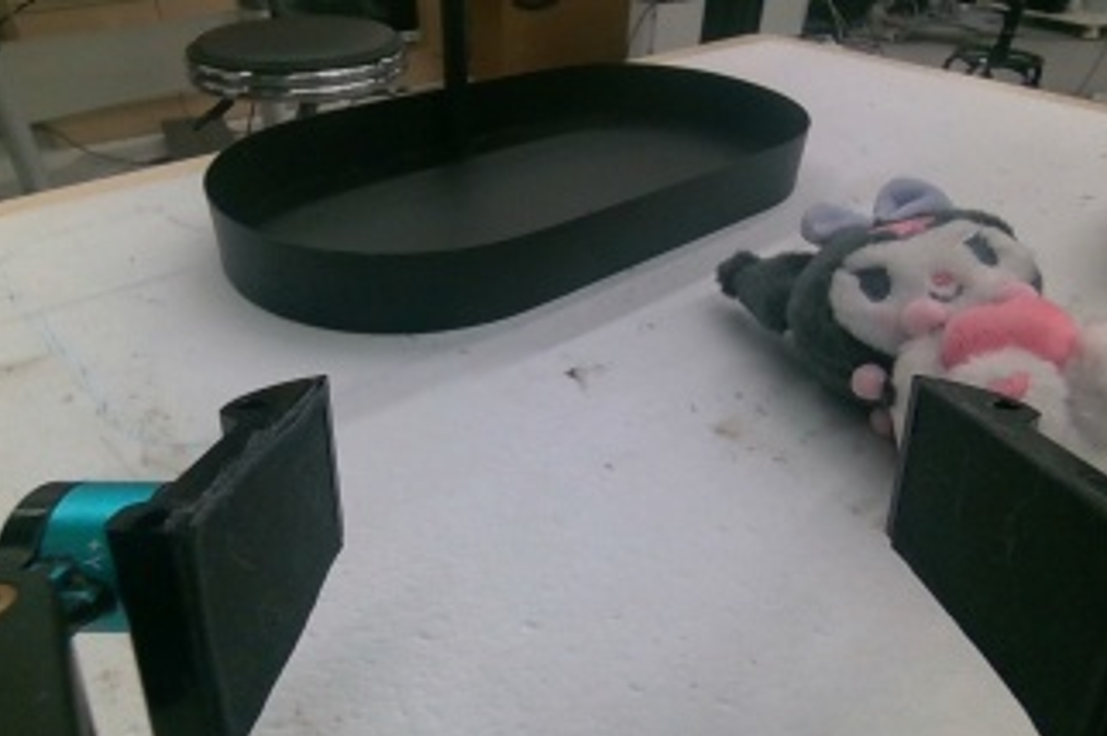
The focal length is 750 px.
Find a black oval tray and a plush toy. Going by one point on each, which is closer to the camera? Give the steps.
Black oval tray: pixel (424, 211), depth ~ 33.4 cm
Plush toy: pixel (905, 300), depth ~ 19.6 cm
Comparison: 19.6 < 33.4
Closer to the camera: plush toy
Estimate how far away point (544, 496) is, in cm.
19.6
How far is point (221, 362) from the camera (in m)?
0.24
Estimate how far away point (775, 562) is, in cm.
18.0
